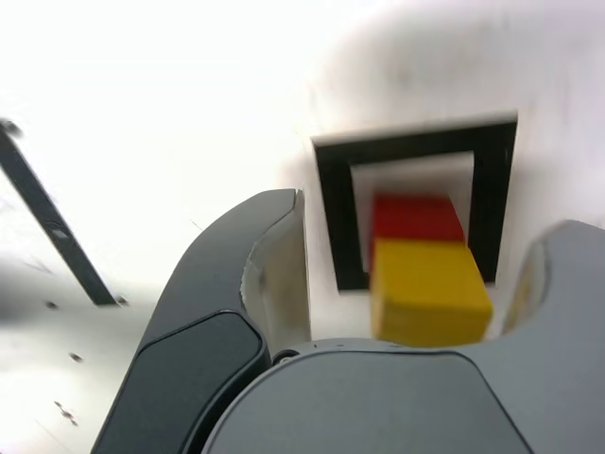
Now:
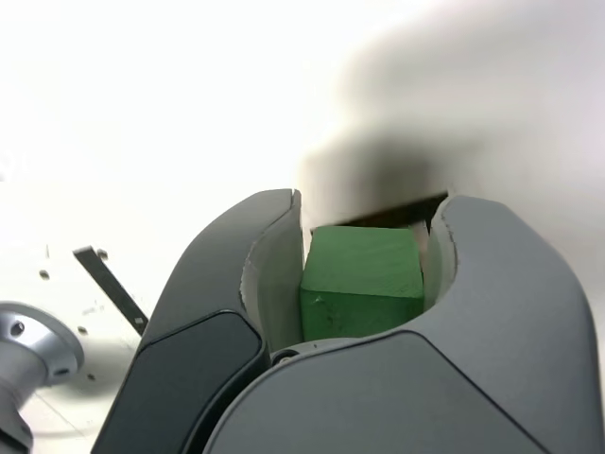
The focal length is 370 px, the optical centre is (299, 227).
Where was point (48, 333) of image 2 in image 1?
out of view
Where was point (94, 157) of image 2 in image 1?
out of view
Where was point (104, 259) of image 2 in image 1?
[16, 137]
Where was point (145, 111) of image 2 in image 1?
out of view
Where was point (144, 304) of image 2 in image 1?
[70, 213]
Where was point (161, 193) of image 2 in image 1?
[106, 42]
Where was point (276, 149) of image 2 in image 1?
out of view
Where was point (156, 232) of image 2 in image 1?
[94, 106]
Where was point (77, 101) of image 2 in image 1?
out of view
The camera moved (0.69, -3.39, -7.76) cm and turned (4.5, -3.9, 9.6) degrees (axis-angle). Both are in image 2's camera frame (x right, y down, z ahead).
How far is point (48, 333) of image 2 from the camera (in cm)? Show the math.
In image 1: out of view, so can't triangulate
Estimated depth: about 33.5 cm
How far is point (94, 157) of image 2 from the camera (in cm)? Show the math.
In image 1: out of view, so can't triangulate
Estimated depth: about 25.3 cm
